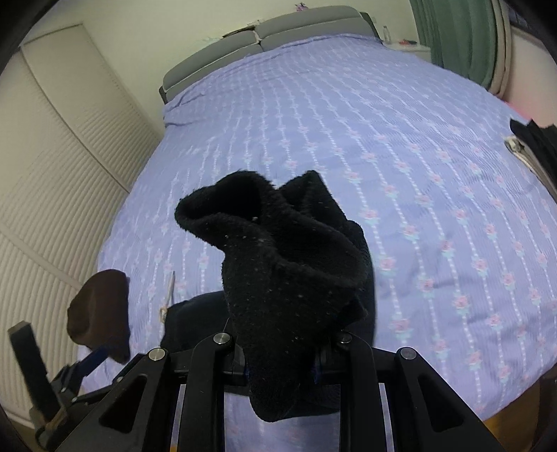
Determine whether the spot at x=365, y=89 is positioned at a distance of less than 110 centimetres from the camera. Yes
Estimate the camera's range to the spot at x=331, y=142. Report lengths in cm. 44.9
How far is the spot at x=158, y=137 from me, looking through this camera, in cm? 199.6
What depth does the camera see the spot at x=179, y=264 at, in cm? 41.2
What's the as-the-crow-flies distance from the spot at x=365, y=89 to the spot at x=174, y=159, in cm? 73.4
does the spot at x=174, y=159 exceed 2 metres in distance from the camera No
